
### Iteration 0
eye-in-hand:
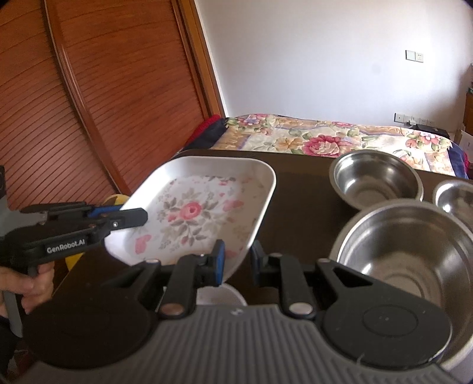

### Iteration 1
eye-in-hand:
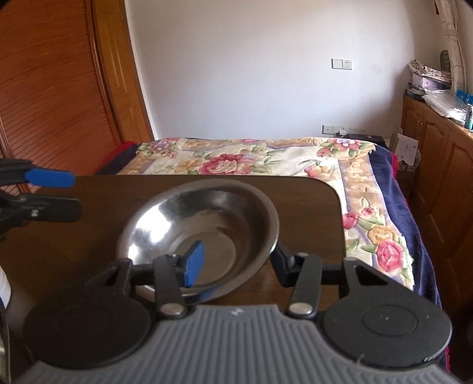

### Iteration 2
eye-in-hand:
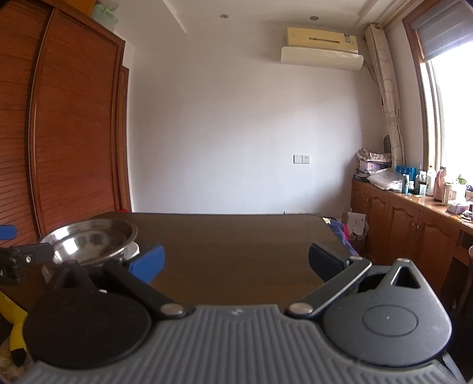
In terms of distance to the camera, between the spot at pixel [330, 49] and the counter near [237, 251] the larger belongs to the spot at pixel [330, 49].
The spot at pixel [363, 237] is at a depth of 169.6 cm.
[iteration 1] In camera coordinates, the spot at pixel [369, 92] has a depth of 139.5 cm.
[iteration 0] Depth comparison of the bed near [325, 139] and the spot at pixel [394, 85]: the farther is the spot at pixel [394, 85].
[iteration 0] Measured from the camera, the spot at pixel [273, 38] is 151.6 cm away.
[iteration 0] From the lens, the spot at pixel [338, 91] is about 158.7 cm away.
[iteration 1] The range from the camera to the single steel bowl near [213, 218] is 16.7 cm.
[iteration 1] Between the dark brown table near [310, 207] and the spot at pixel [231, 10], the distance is 185.2 cm.
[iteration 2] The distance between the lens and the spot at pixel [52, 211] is 75.7 cm.
